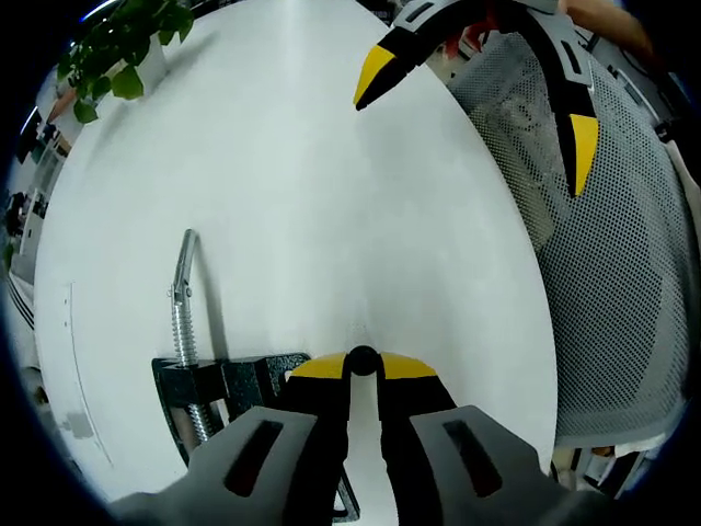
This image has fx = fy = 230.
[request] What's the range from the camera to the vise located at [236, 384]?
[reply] 0.099m
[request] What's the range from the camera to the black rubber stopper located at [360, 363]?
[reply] 0.119m
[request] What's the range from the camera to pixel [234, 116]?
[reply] 0.185m
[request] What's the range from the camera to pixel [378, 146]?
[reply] 0.173m
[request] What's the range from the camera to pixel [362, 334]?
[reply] 0.132m
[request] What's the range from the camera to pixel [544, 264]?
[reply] 0.159m
